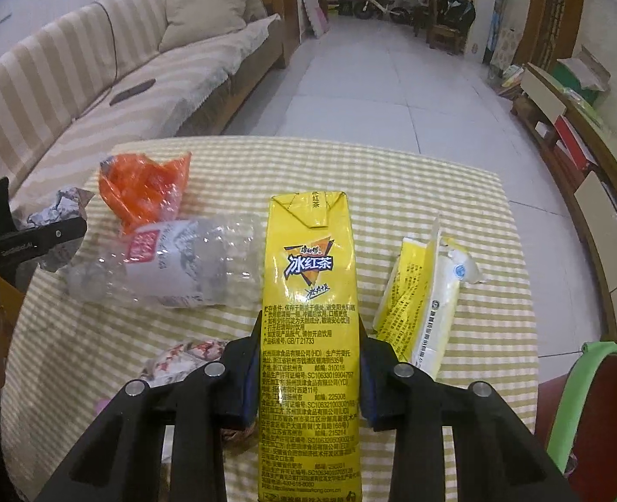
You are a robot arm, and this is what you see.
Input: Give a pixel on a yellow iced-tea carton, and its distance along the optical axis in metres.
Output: (309, 309), 0.10 m
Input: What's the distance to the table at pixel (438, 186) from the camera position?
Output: 0.24 m
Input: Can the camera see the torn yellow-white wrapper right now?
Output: yep
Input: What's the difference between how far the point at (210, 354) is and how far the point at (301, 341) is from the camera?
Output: 0.04 m
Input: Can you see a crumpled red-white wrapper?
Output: yep
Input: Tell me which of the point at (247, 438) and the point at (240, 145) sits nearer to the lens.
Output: the point at (247, 438)
